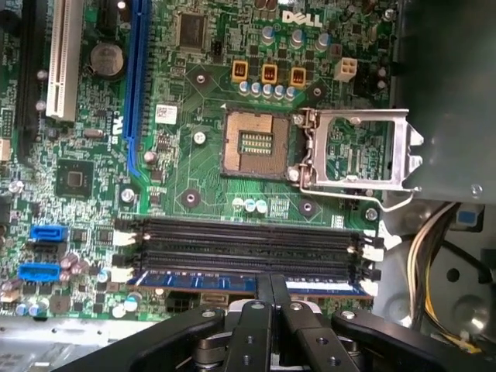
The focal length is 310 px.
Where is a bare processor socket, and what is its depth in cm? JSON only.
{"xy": [256, 143], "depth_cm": 19.4}
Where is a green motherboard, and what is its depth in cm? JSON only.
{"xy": [201, 167], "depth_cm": 19.3}
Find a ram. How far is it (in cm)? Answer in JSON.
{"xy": [194, 284], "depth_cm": 16.8}
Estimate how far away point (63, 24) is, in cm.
17.2
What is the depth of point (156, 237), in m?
0.187
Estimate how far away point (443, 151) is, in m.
0.159
